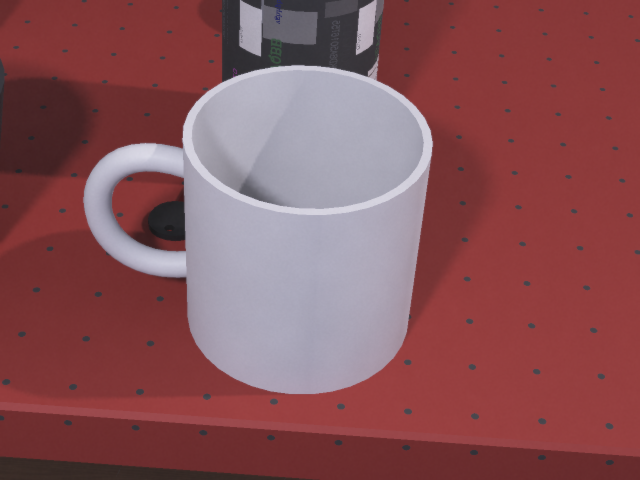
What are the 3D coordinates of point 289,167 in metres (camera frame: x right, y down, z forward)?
(-0.012, -0.028, 0.474)

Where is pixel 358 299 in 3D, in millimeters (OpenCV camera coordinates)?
(13, 20, 414)

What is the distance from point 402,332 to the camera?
0.45 metres

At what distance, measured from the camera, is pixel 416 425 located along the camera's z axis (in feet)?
1.41

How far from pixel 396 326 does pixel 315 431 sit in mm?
48

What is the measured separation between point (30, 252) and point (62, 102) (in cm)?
10.4

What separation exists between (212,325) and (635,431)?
0.15 metres

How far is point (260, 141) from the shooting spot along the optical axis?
46.1 centimetres

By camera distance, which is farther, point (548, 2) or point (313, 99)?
point (548, 2)

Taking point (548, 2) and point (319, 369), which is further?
point (548, 2)

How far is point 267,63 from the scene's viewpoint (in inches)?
19.12

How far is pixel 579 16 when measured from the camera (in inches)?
25.52

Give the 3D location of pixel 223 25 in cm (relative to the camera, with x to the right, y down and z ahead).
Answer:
(-3.9, -8.7, 49.9)

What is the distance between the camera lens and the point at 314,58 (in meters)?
0.48

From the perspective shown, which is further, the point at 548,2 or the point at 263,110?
the point at 548,2

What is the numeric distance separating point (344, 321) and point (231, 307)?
0.04 meters

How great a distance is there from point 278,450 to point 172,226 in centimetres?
11.3

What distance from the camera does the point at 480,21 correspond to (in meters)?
0.64

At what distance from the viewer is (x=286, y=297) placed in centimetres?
40.8

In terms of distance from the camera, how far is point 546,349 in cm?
46.2

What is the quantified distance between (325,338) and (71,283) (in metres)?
0.11
